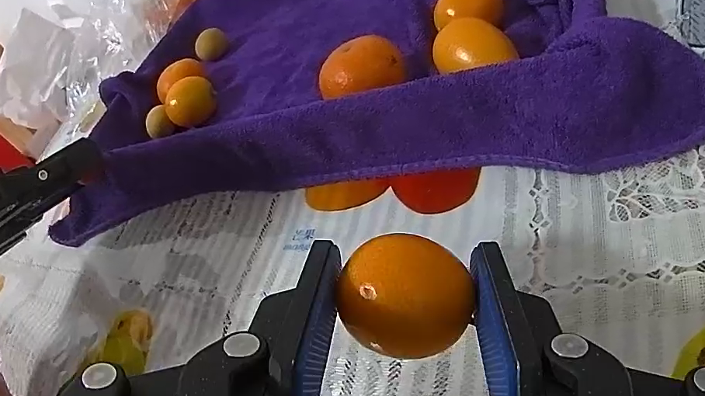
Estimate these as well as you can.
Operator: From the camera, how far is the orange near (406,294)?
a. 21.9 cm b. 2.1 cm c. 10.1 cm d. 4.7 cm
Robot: c
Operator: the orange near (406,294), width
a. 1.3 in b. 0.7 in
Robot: a
